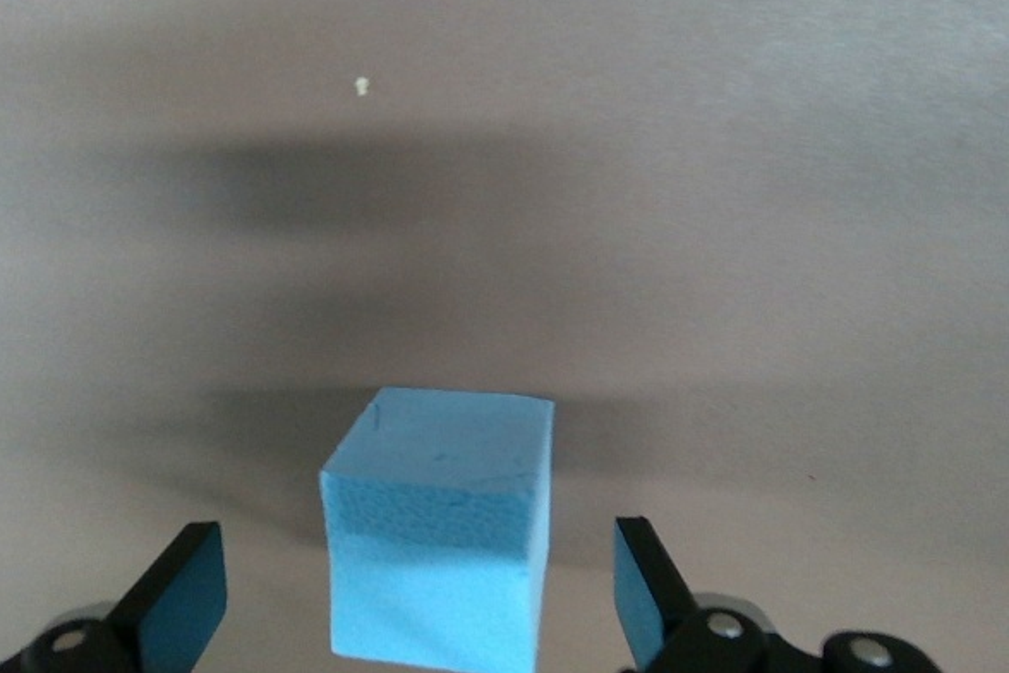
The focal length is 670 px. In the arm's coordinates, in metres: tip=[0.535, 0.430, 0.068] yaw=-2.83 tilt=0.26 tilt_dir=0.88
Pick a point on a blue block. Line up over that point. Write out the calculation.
Blue block: at (440, 553)
Going straight down, the gripper lands at: (421, 531)
Offset right in the picture: about 0.005 m
Offset up in the picture: about -0.006 m
Picture right, in the arm's axes = (cos(yaw), sin(yaw)) = (cos(-2.83), sin(-2.83)) = (-0.952, -0.307)
Picture up, in the arm's axes = (-sin(yaw), cos(yaw)) = (0.307, -0.952)
Move = offset right * picture right + offset up * picture up = 0.005 * (-0.952, -0.307) + (-0.006) * (0.307, -0.952) = (-0.007, 0.004) m
New position = tip + move = (0.535, 0.430) + (-0.007, 0.004) = (0.528, 0.434) m
Length of the move = sqrt((-0.007)^2 + 0.004^2) = 0.008 m
Already lined up (within 0.02 m)? 0.008 < 0.02, so yes
